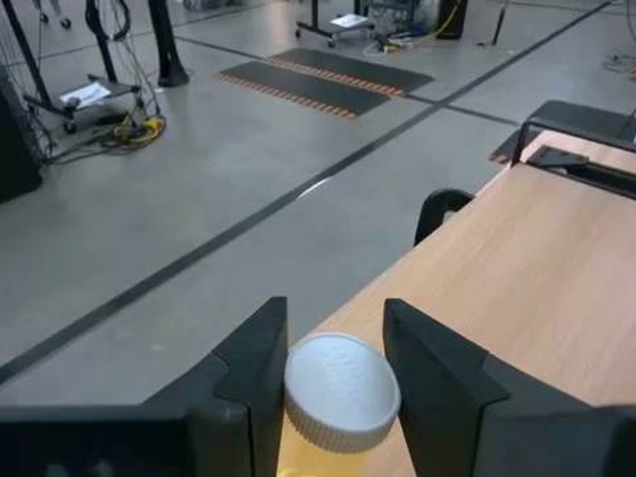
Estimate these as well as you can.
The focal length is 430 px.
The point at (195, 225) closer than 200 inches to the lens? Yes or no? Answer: yes
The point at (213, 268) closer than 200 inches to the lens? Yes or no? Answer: yes
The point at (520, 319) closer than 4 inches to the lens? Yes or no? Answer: no
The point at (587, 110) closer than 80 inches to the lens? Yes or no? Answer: no
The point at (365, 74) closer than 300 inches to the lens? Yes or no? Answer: yes
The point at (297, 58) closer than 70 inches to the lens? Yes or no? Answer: no
